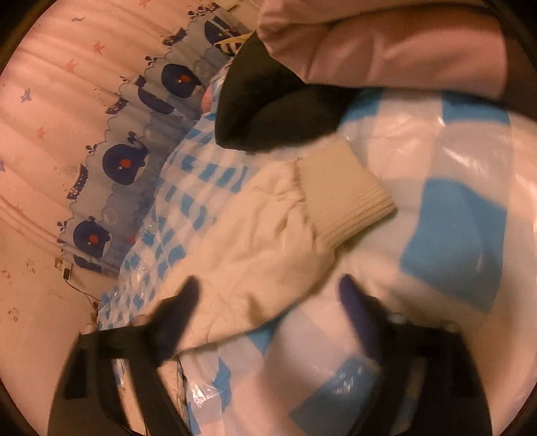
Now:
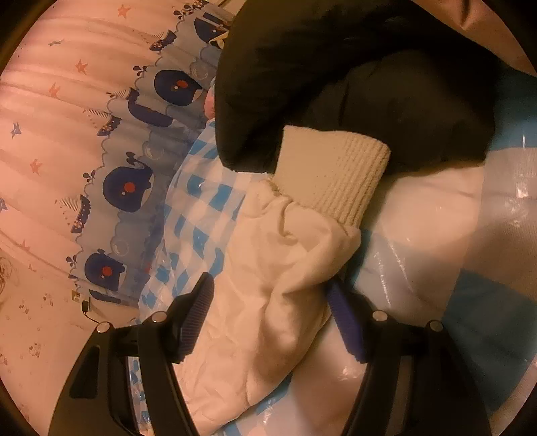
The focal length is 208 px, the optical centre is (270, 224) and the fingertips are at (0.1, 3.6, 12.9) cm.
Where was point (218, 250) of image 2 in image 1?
[202, 207]
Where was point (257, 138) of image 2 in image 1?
[240, 128]
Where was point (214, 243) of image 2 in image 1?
[199, 203]
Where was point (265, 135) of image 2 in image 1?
[243, 126]
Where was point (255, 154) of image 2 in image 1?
[236, 139]
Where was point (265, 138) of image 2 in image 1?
[243, 128]
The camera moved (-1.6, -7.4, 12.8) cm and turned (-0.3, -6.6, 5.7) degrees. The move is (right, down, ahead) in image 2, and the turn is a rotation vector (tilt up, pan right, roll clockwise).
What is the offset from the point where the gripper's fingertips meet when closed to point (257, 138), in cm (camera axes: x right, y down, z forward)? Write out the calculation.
In image 1: (240, 128)
Lens distortion: too large to triangulate
Depth by eye ≈ 17.7 cm
Right of the camera ≈ -1.1 cm
Down from the camera ≈ -7.8 cm
Offset = (right, down, depth) − fingertips = (-1.1, -7.8, 17.7) − (0.1, 3.6, 12.9) = (-1.2, -11.4, 4.8) cm
Between the fingers? no
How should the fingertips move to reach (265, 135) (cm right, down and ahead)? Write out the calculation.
In image 1: (243, 126)
Lens distortion: small
Without the rotation = (243, 126) rotated by (0.3, 6.6, -5.7) degrees = (257, 128)
Shift in x = 257 − 265 = -8 px, too small to triangulate
Depth by eye ≈ 17.0 cm
Right of the camera ≈ -0.4 cm
Down from the camera ≈ -7.7 cm
Offset = (right, down, depth) − fingertips = (-0.4, -7.7, 17.0) − (0.1, 3.6, 12.9) = (-0.5, -11.3, 4.1) cm
Between the fingers? no
